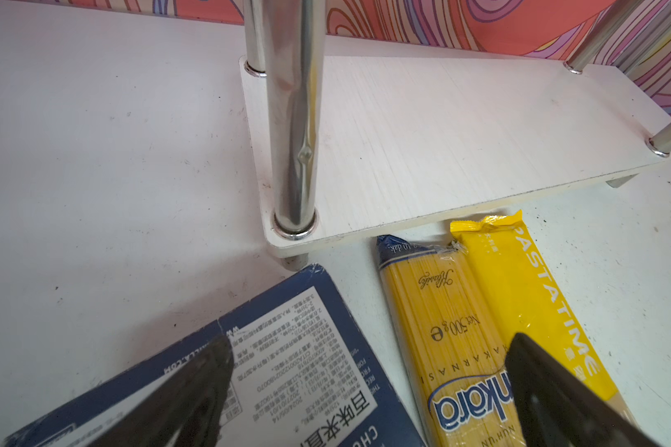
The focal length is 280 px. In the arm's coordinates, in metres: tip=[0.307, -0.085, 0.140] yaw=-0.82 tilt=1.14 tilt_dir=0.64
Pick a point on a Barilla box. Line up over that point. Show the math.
Barilla box: at (312, 394)
Spot straight below the gripper: (339, 375)
Gap right in the image ≈ -0.013 m
Gap up in the image ≈ -0.007 m
Image right, in the arm's axes = (cos(yaw), sin(yaw)) = (cos(-0.82), sin(-0.82)) = (0.682, -0.731)
Image up, in the arm's axes = (-sin(yaw), cos(yaw)) = (0.731, 0.682)
Move = gap right · image right + gap up · image up = -0.013 · (0.682, -0.731) + (-0.007) · (0.731, 0.682) = (-0.014, 0.005) m
Target = tip + move = (0.307, -0.085) + (-0.014, 0.005) = (0.293, -0.080) m
Length of the move = √((-0.014)² + 0.005²) = 0.015 m
Lined up to begin with (within 0.02 m)? 0.015 < 0.02, so yes
